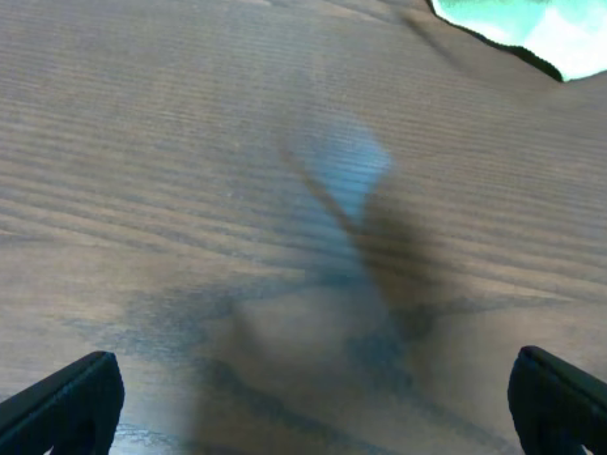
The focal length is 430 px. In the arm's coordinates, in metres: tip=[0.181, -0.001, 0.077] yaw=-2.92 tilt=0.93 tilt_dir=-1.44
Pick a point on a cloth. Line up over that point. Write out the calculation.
Cloth: at (588, 25)
Spot straight below the gripper: (280, 400)
Gap right in the image ≈ 0.200 m
Gap up in the image ≈ 0.236 m
Image right, in the arm's axes = (cos(yaw), sin(yaw)) = (cos(-2.92), sin(-2.92)) = (-0.976, -0.220)
Image up, in the arm's axes = (-sin(yaw), cos(yaw)) = (0.220, -0.976)
Move = gap right × image right + gap up × image up = 0.200 × (-0.976, -0.220) + 0.236 × (0.220, -0.976) = (-0.143, -0.274) m
Goal = tip + move = (0.181, -0.001) + (-0.143, -0.274) = (0.038, -0.275) m
Distance to move = √((-0.143)² + (-0.274)²) = 0.309 m
Lined up already (within 0.02 m)? 0.309 ≥ 0.02, so no
